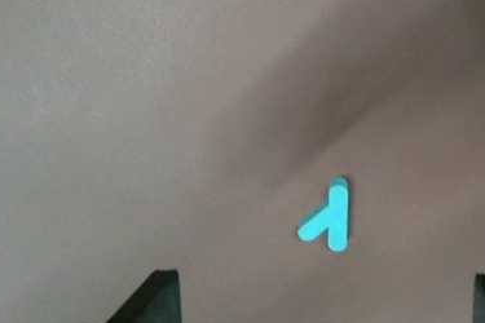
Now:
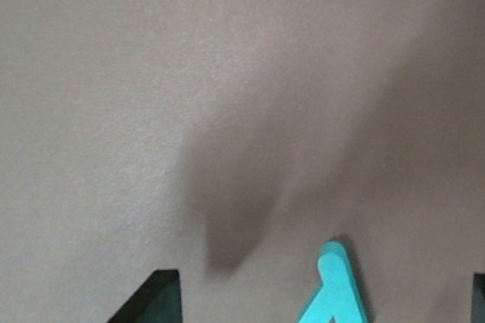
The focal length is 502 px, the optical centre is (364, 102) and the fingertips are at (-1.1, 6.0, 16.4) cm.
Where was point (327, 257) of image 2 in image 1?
[336, 188]
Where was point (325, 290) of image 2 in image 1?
[329, 210]
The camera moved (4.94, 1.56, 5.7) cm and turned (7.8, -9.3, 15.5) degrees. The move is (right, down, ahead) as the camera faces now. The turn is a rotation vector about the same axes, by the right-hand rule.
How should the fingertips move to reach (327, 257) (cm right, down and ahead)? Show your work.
In image 1: (336, 188)
Lens distortion: small
With the camera's turn undone = (336, 188) rotated by (-7.8, 9.3, -15.5) degrees = (452, 254)
Shift in x = 452 − 327 = 125 px
Pixels from centre = 452 − 364 = 88 px
Depth = (focal length × move right − pixels from centre × move ahead) ÷ shift = (502 × 4.94 − 88 × 5.7) ÷ 125 = (2479.88 − 501.6) ÷ 125 = 1978.28 ÷ 125 = 15.8 cm
Right of the camera = (x − centre x) × depth ÷ focal length = (327 − 364) × 15.8 ÷ 502 = -1.2 cm
Down from the camera = (y − centre y) × depth ÷ focal length = (257 − 102) × 15.8 ÷ 502 = 4.9 cm
Offset = (right, down, depth) − fingertips = (-1.2, 4.9, 15.8) − (-1.1, 6.0, 16.4) = (-0.1, -1.1, -0.6) cm
Is that point where the fingertips would close? maybe
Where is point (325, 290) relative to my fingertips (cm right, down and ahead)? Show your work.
In image 1: (329, 210)
Lens distortion: small
With the camera's turn undone = (329, 210) rotated by (-7.8, 9.3, -15.5) degrees = (451, 279)
Shift in x = 451 − 325 = 126 px
Pixels from centre = 451 − 364 = 87 px
Depth = (focal length × move right − pixels from centre × move ahead) ÷ shift = (502 × 4.94 − 87 × 5.7) ÷ 126 = (2479.88 − 495.9) ÷ 126 = 1983.98 ÷ 126 = 15.7 cm
Right of the camera = (x − centre x) × depth ÷ focal length = (325 − 364) × 15.7 ÷ 502 = -1.2 cm
Down from the camera = (y − centre y) × depth ÷ focal length = (290 − 102) × 15.7 ÷ 502 = 5.9 cm
Offset = (right, down, depth) − fingertips = (-1.2, 5.9, 15.7) − (-1.1, 6.0, 16.4) = (-0.1, -0.1, -0.7) cm
Is that point where the fingertips would close? yes
